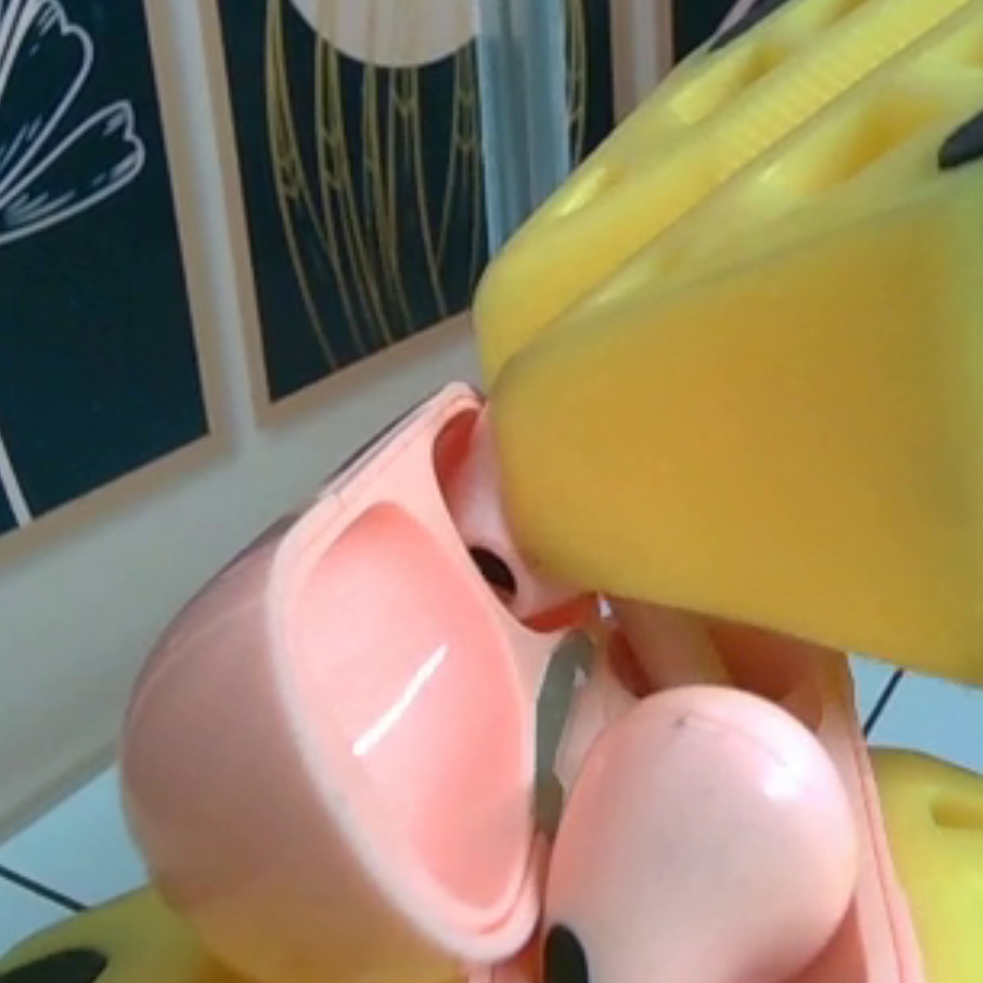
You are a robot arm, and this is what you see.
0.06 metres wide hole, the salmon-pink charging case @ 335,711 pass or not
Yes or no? yes
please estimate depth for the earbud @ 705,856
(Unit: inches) about 2.3 inches
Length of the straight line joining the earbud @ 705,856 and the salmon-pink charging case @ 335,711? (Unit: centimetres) about 1.8 centimetres
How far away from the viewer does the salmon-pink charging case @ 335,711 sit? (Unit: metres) about 0.058 metres
